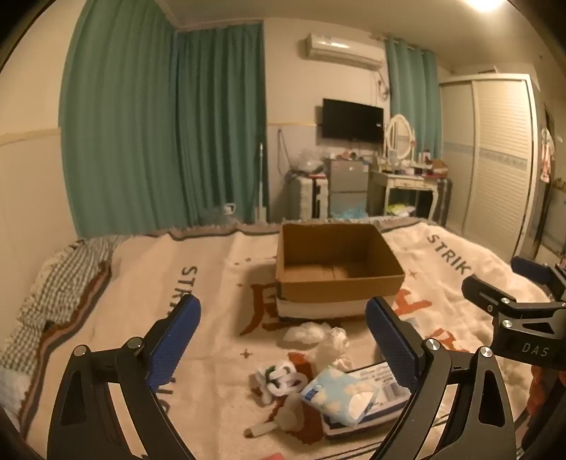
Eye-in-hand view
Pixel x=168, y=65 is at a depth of 1.42 m.
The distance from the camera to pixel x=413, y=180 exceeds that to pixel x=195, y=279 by 1.40 m.
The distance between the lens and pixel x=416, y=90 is 1.79 m.
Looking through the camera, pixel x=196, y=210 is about 2.22 m away.
